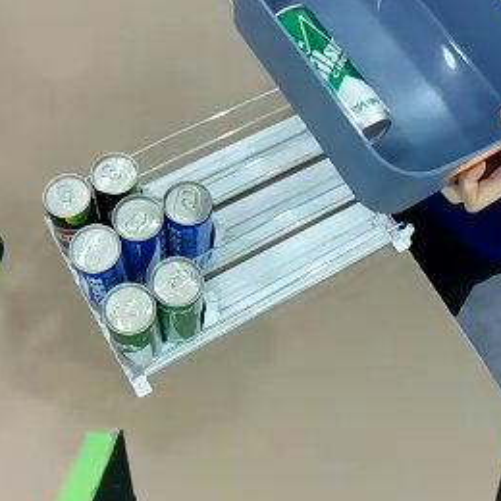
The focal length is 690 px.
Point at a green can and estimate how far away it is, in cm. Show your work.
Pixel: (178, 282)
Edges: (155, 299), (203, 299)
Span in pixels = 203 - 155 = 48 px
Real span ~ 4.6 cm
Distance = focal length * real span / span in pixels = 690 * 4.6 / 48 = 66.1 cm
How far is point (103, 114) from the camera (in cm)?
88.4
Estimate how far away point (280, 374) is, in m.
0.78
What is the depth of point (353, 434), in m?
0.76
